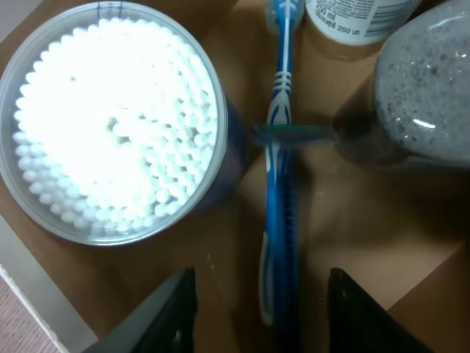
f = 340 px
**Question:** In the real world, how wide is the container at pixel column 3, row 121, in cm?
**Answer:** 8 cm

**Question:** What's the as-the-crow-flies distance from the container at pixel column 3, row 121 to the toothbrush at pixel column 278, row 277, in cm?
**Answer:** 13 cm

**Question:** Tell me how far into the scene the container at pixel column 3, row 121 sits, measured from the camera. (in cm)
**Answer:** 12 cm

